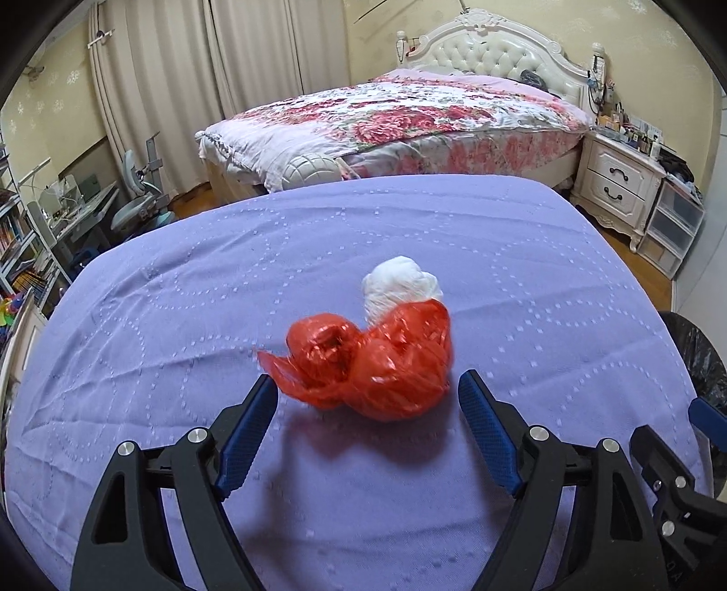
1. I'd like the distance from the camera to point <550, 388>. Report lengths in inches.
4.6 in
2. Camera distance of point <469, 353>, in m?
0.140 m
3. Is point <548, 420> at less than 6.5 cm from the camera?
no
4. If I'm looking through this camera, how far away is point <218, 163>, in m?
0.829 m
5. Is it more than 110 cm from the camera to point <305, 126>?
no
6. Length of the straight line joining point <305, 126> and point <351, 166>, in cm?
18.2 cm
